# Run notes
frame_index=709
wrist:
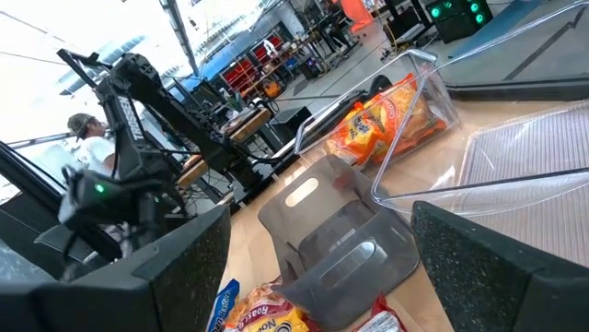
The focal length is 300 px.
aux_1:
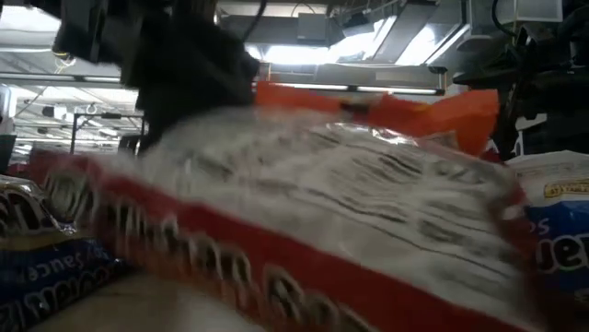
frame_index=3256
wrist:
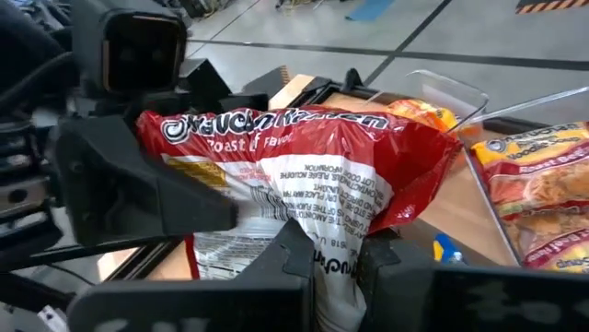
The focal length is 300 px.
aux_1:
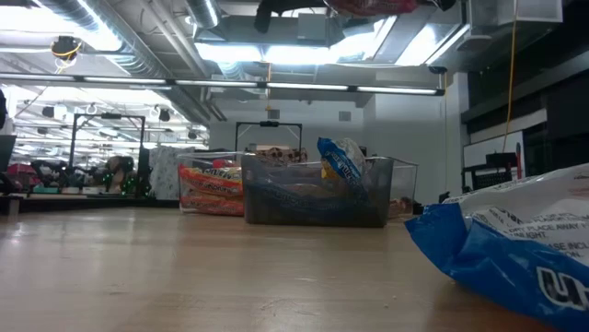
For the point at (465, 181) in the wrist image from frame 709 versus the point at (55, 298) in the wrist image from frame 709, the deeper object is the point at (465, 181) in the wrist image from frame 709.
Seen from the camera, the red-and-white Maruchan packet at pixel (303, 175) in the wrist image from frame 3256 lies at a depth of 91 millimeters.
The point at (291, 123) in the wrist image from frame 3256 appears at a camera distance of 103 millimeters.
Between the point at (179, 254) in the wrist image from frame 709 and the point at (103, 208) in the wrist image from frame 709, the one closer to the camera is the point at (179, 254) in the wrist image from frame 709.
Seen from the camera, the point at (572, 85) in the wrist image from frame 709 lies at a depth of 317 millimeters.
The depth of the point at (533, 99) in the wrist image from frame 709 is 369 millimeters.
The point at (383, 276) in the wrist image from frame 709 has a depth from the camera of 280 millimeters.
